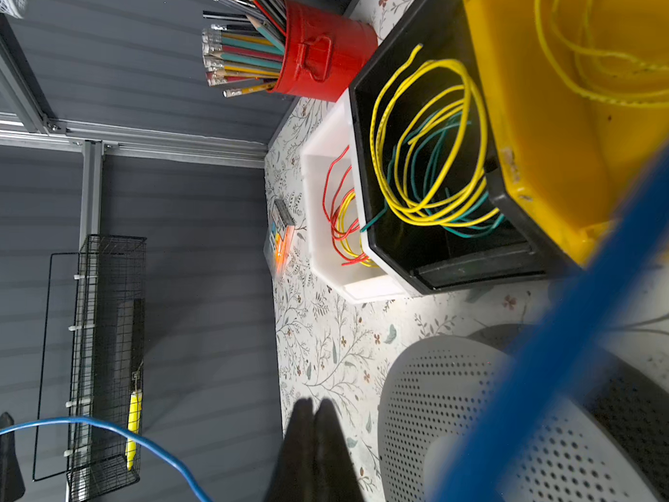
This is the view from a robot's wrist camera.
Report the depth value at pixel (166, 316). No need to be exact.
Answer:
27 inches
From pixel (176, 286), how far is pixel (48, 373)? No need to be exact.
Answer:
10 inches
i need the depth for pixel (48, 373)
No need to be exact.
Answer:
23 inches
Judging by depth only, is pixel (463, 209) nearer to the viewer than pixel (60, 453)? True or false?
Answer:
true
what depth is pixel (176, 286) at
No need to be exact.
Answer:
28 inches
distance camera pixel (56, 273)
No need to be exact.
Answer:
23 inches
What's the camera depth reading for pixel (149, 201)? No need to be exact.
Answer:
28 inches
